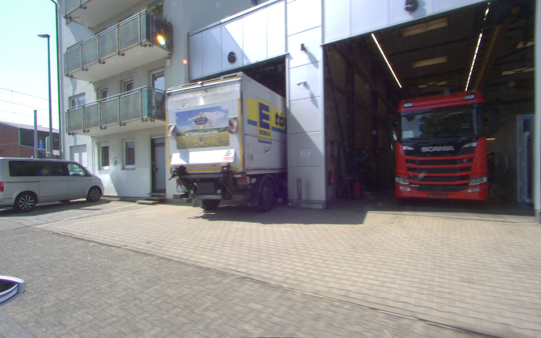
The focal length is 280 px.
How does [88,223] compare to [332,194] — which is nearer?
[88,223]

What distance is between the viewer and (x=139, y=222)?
758cm

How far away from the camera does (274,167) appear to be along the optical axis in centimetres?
863

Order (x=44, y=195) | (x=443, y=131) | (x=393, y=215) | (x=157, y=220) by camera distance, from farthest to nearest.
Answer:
(x=44, y=195) → (x=443, y=131) → (x=157, y=220) → (x=393, y=215)

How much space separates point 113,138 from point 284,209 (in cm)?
1018

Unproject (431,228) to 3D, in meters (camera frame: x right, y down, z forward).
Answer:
(3.41, 1.10, 5.88)

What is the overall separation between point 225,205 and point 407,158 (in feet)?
20.7

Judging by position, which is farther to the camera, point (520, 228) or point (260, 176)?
point (260, 176)

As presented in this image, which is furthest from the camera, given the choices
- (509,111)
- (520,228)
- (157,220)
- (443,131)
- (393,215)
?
(509,111)

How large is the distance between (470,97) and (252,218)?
689cm

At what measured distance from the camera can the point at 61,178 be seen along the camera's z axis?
11453mm

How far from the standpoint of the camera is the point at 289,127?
28.9ft

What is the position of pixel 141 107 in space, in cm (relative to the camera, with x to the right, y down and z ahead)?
(-489, -242, 1047)

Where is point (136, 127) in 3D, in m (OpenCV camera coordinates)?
(-6.00, -1.99, 12.33)

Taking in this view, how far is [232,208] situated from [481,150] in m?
7.58

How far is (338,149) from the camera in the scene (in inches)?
441

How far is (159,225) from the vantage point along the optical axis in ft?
22.8

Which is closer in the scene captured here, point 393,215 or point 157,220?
point 393,215

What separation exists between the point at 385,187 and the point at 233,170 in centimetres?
1298

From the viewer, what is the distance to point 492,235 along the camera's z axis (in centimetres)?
514

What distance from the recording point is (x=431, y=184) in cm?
822

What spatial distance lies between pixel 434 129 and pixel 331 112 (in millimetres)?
3836

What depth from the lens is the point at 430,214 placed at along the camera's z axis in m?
7.28
